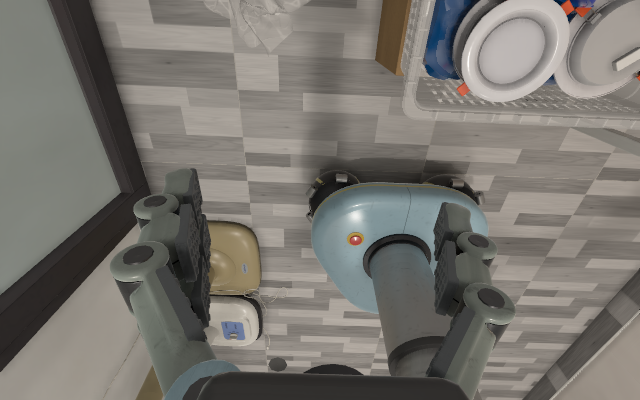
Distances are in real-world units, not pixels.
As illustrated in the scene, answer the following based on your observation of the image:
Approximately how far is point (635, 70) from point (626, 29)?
0.228ft

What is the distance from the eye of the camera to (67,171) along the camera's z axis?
0.688 meters

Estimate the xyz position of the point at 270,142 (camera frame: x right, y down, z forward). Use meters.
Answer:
(-0.160, -0.185, 0.913)

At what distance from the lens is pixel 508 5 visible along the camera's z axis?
0.350m

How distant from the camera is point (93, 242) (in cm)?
75.3

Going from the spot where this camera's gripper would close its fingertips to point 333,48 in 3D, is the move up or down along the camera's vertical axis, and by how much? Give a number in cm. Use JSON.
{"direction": "up", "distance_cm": 41.8}

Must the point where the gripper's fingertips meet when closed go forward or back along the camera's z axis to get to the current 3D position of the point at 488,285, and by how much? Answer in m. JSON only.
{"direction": "back", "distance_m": 0.051}

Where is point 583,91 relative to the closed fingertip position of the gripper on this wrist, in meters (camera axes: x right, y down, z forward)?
(0.434, -0.185, 0.321)

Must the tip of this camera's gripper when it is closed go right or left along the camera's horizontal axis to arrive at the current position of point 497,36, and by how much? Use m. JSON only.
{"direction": "right", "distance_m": 0.234}

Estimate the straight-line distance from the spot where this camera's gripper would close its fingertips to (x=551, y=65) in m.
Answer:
0.425

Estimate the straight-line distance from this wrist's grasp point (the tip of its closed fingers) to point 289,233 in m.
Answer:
0.982

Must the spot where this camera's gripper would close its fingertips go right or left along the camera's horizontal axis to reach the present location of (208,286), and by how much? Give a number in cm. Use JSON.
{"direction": "left", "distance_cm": 4.9}

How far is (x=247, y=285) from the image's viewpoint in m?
1.207

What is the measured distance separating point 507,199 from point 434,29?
814 mm

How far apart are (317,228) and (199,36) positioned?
604mm

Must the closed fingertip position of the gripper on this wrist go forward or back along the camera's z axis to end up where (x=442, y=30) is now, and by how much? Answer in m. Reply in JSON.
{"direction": "forward", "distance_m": 0.283}

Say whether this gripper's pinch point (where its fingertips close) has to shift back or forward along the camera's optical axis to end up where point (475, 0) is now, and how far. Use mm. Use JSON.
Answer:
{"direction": "forward", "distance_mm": 262}

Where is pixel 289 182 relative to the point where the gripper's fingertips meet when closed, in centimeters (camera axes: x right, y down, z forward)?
(-10.8, -6.7, 84.5)

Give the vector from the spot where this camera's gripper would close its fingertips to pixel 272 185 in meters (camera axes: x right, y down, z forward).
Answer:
(-0.168, -0.057, 0.852)

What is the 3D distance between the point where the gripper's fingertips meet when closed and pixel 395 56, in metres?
0.537
